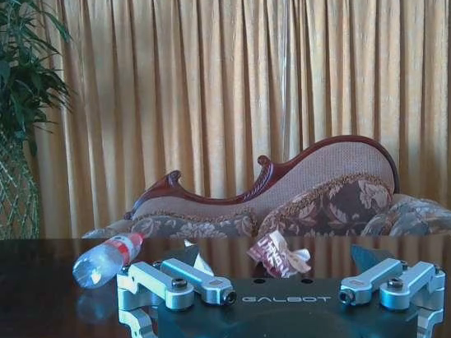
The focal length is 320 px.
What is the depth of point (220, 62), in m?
2.469
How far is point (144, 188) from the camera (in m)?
2.633
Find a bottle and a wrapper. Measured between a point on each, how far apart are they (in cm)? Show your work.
Bottle: at (107, 259), depth ≈ 56.1 cm
Wrapper: at (278, 255), depth ≈ 56.3 cm
Gap across the image ≈ 30.0 cm
Depth gap = 56.3 - 56.1 = 0.2 cm
Distance = √(gap across the image² + depth gap²) = √(30.0² + 0.2²) = 30.0 cm
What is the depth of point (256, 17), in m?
2.424
